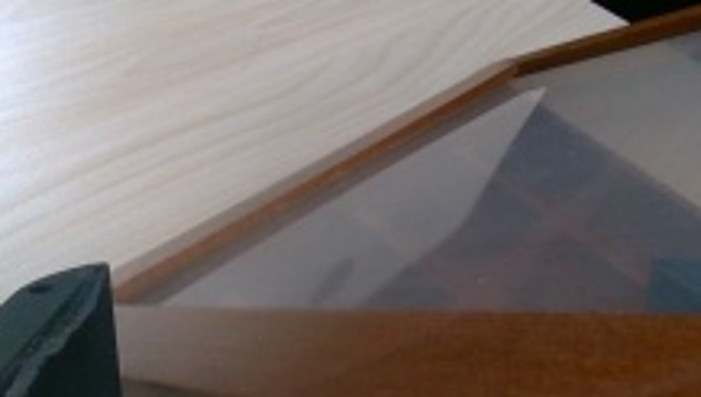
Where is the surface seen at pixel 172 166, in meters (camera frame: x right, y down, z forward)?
(-0.081, -0.014, 0.316)

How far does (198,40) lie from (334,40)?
8.5 centimetres

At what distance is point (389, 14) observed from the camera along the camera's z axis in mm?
481

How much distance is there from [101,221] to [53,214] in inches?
0.76

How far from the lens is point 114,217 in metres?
0.28

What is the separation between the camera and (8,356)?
70 millimetres

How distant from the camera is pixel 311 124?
36.8 centimetres

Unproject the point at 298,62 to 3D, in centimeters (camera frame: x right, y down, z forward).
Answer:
(-3.0, -7.7, 40.8)

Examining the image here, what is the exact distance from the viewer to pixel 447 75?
44.2 cm

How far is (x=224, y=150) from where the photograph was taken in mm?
334

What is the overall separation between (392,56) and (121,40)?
6.37 inches

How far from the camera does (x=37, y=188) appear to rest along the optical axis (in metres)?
0.28

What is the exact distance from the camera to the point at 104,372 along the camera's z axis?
8.4cm

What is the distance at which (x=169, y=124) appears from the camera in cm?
33.7

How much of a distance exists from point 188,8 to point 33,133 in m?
0.15

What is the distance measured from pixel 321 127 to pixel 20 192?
0.15 metres

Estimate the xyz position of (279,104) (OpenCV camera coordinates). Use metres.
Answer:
(-0.038, -0.049, 0.373)

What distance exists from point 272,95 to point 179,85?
0.05m
